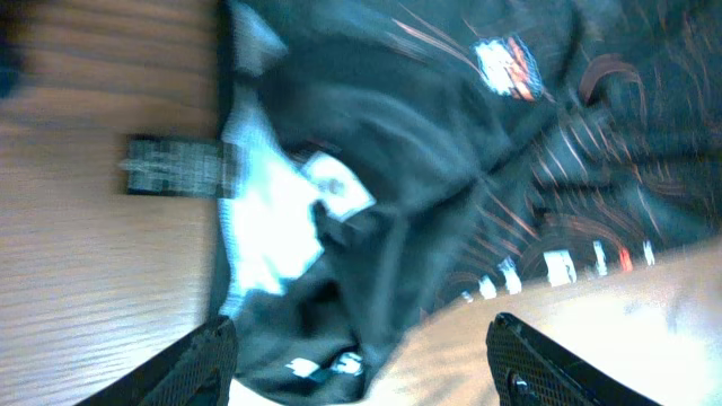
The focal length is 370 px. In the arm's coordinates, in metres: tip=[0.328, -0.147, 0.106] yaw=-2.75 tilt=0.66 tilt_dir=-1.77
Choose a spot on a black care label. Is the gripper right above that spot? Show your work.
Black care label: pixel (176, 167)
Going straight down, the gripper lands at: (277, 279)
Error right in the image ≈ -0.052 m
Error up in the image ≈ 0.058 m
Image right, in the arm's axes = (cos(yaw), sin(yaw)) = (cos(-2.75), sin(-2.75)) = (-0.924, -0.382)
Image up, in the arm's axes = (-sin(yaw), cos(yaw)) = (0.382, -0.924)
Move = error right × image right + error up × image up = -0.052 × (-0.924, -0.382) + 0.058 × (0.382, -0.924) = (0.070, -0.034) m
Target = tip + move = (0.328, -0.147) + (0.070, -0.034) = (0.398, -0.181) m
Distance to move = √(0.070² + (-0.034)²) = 0.078 m
Lined up (within 0.02 m)? 0.078 ≥ 0.02, so no
